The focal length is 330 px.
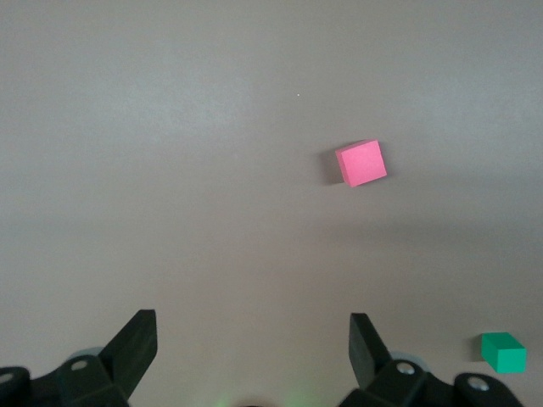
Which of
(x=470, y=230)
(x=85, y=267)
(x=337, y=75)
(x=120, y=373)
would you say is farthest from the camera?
(x=85, y=267)

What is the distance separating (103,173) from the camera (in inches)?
23.38

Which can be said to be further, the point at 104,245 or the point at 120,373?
the point at 104,245

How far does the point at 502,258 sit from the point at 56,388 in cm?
70.1

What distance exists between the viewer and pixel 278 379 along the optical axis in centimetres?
67.0

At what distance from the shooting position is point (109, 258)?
627 millimetres

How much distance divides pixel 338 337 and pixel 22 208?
0.654 metres

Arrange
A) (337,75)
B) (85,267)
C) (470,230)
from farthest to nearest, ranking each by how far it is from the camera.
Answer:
(85,267) → (470,230) → (337,75)

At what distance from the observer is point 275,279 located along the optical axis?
24.58 inches

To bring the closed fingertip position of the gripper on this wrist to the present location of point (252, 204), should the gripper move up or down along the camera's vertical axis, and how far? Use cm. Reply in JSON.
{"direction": "up", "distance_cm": 6.7}

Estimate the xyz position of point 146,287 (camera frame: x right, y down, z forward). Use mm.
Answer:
(-248, 155, 637)

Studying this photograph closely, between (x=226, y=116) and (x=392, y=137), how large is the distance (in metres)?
0.288

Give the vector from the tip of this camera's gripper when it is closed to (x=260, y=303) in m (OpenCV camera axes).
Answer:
(-0.017, 0.125, 0.472)

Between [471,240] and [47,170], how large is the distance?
30.94 inches

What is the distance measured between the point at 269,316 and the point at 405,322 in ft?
0.864

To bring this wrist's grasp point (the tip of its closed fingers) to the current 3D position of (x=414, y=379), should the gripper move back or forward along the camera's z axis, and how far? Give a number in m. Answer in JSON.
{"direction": "back", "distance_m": 0.065}

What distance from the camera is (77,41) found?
1.803ft

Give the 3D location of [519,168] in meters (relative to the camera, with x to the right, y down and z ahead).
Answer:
(0.428, -0.068, 0.568)

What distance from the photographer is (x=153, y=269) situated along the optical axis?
629mm

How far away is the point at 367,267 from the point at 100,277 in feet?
1.687

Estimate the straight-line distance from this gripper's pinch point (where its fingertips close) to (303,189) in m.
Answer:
0.438

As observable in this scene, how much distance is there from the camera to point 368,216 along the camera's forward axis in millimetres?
593

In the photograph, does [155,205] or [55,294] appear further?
[55,294]

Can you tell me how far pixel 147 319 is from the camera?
0.466ft

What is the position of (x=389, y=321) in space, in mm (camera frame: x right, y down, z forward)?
(224, 222, 634)

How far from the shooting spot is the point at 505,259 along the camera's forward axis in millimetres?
601
